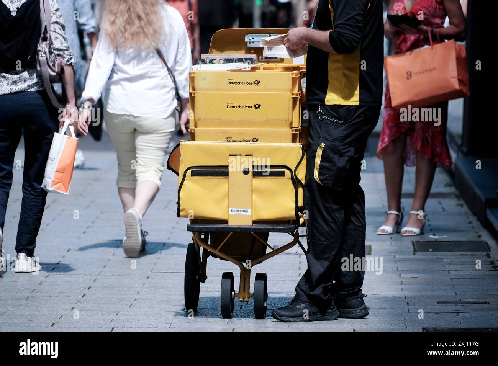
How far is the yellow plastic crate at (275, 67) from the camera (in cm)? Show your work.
Endpoints: (253, 67), (305, 68)
True size ≈ 31.1 cm
Size in the image = sqrt((305 - 253)^2 + (68 - 67)^2) = 52 px
Focal length ≈ 1690 px
Depth = focal length * true size / size in the image = 1690 * 31.1 / 52 = 1010.8 cm
